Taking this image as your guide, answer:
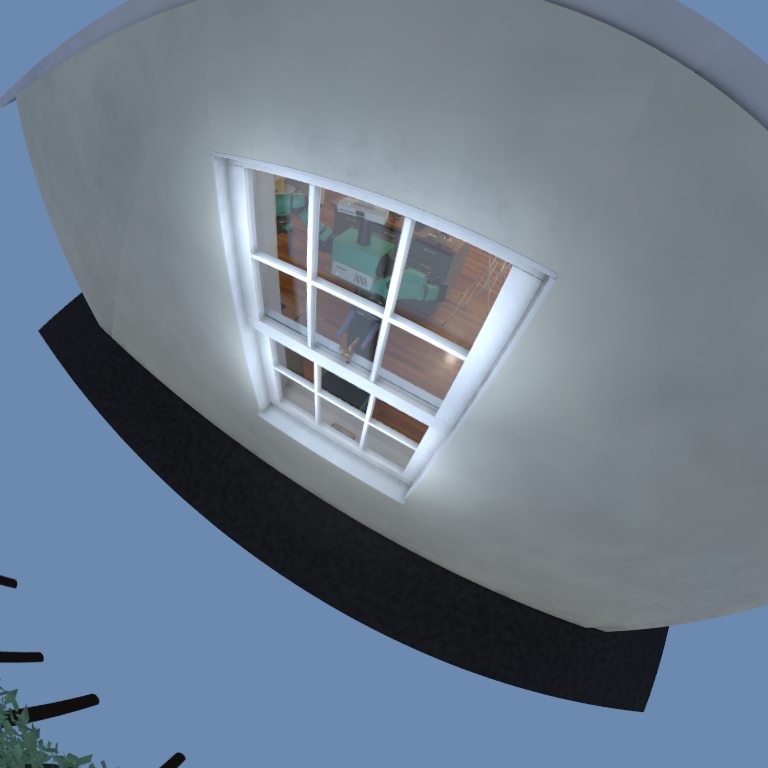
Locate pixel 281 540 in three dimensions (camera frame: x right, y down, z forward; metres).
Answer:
(-0.654, 0.999, 2.007)

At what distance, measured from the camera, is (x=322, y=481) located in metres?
1.908

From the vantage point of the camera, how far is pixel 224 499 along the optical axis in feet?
6.842

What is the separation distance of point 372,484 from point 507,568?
85.3 cm

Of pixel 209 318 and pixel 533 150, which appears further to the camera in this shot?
pixel 209 318

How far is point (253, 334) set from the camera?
125.6 centimetres

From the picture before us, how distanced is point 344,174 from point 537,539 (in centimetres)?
134.3

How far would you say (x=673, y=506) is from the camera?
0.687 m

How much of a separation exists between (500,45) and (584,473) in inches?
36.69

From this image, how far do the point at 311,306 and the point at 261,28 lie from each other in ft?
2.387

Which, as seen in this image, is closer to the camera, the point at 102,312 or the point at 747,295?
the point at 747,295

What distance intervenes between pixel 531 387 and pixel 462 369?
184mm

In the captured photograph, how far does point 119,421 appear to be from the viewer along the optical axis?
87.49 inches

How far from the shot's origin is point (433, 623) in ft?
5.995

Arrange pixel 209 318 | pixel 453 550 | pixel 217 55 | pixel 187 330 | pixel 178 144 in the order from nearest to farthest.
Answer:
1. pixel 217 55
2. pixel 178 144
3. pixel 209 318
4. pixel 187 330
5. pixel 453 550

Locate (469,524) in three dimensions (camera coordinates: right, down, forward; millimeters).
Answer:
(360, 591, 1355)

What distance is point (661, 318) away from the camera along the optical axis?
1.455 feet

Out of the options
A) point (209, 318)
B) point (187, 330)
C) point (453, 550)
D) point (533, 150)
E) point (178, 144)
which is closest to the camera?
point (533, 150)

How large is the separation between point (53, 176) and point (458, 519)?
299.0cm

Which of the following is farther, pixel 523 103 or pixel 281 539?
pixel 281 539

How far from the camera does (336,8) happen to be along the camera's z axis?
0.317 metres

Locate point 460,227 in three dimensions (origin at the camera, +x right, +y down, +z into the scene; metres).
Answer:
(0.129, -0.264, 0.539)

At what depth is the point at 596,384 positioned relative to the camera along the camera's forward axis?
605 millimetres
